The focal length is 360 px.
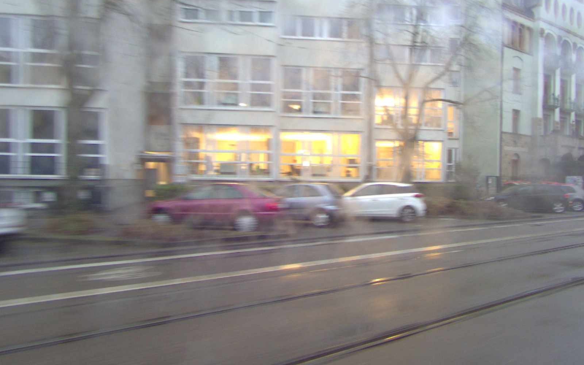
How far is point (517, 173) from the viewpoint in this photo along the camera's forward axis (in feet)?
94.2

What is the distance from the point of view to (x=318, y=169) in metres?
22.2

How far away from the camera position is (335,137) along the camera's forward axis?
2194 centimetres

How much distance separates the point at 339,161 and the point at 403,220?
1309 cm

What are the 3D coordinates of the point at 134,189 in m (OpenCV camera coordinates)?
(-8.16, 0.36, 18.51)

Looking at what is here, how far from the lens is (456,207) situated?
50.3 ft

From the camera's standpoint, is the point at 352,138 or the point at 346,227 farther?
the point at 352,138

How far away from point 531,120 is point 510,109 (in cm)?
256

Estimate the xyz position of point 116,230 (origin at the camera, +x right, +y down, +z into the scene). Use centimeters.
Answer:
(-430, 113, 880)

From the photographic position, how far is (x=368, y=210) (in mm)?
13693

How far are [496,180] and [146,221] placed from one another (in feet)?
96.7

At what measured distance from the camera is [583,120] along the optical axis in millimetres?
36994

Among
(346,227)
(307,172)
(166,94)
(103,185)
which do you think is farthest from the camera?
(166,94)

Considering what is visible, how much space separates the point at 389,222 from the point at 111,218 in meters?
9.59

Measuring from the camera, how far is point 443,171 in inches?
1046

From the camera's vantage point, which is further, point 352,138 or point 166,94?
point 166,94

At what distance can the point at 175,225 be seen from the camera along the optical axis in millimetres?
9086

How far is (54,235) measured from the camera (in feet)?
27.3

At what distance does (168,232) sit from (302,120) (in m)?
14.6

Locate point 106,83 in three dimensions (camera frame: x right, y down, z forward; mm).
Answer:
(-7953, -4056, 15224)

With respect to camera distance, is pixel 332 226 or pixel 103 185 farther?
pixel 103 185

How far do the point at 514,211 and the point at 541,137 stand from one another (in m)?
21.4

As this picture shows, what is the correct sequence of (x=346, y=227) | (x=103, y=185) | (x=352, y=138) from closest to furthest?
(x=346, y=227), (x=103, y=185), (x=352, y=138)
